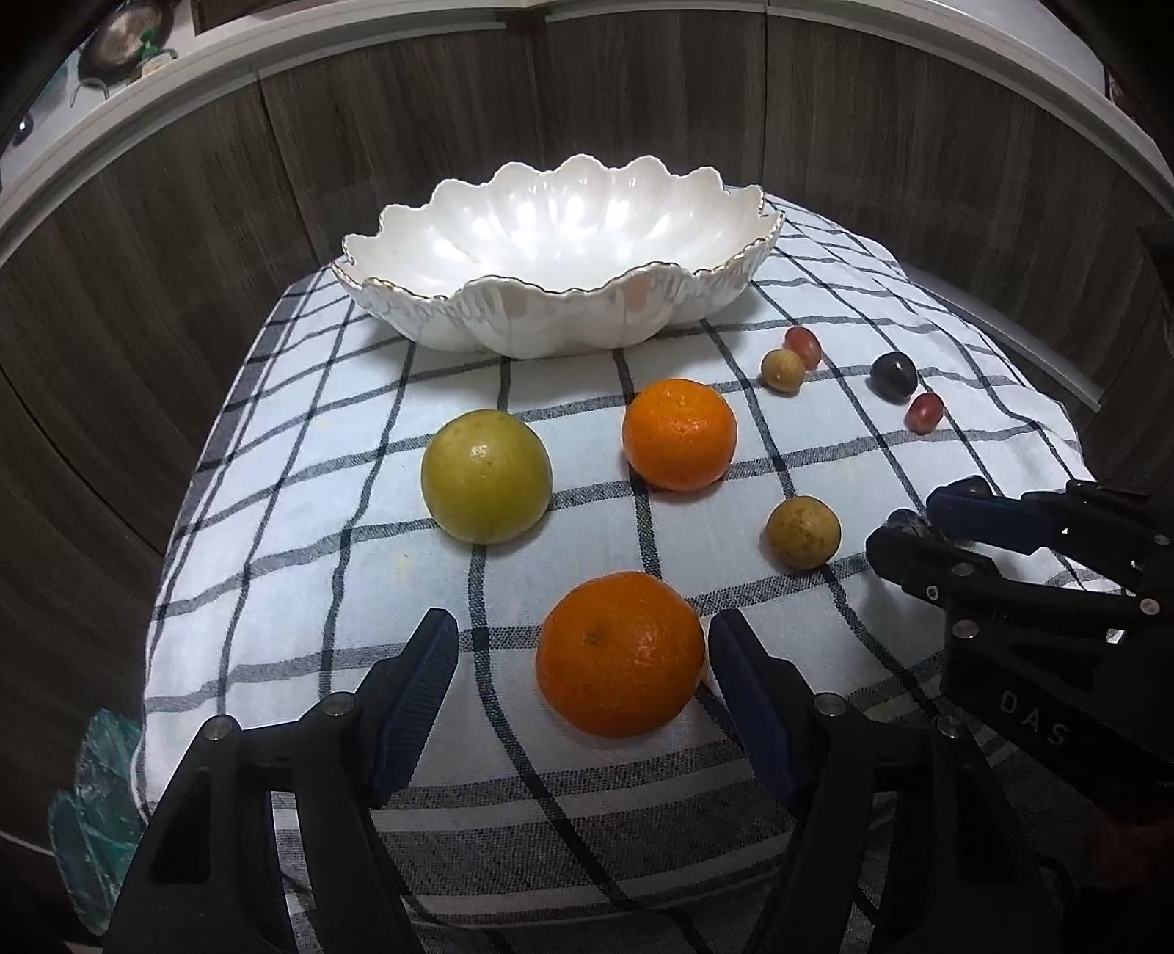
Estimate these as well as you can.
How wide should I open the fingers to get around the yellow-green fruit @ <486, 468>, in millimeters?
About 45mm across.

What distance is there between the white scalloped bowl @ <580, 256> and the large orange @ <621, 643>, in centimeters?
roughly 30.2cm

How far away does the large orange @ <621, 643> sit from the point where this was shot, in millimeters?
It's about 104mm away.

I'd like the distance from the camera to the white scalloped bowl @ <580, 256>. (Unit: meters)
The white scalloped bowl @ <580, 256> sits about 0.310m away.

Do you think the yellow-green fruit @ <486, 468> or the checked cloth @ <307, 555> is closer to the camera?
The yellow-green fruit sits closer.

